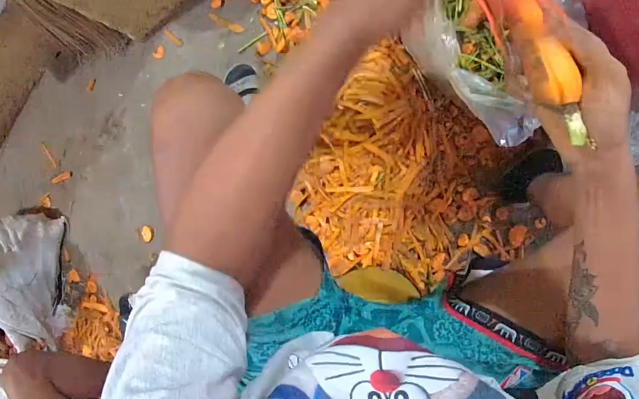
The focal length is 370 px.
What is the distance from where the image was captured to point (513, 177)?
0.776 metres

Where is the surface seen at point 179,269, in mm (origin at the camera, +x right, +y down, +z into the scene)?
(-108, 51, 266)

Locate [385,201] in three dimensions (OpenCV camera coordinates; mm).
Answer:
(144, 5, 809)

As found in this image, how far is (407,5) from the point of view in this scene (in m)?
0.208

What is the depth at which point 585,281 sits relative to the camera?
0.872 ft

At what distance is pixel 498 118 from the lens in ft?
1.658

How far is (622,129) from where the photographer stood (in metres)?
0.190

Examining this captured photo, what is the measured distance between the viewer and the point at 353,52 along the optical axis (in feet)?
0.787

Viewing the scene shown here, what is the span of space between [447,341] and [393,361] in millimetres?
159

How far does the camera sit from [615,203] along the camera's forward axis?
8.73 inches

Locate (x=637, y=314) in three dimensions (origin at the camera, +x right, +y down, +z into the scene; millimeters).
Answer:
(276, 104, 230)

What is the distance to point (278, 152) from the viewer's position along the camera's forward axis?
261 millimetres

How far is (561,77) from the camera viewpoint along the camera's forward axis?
19.6 cm
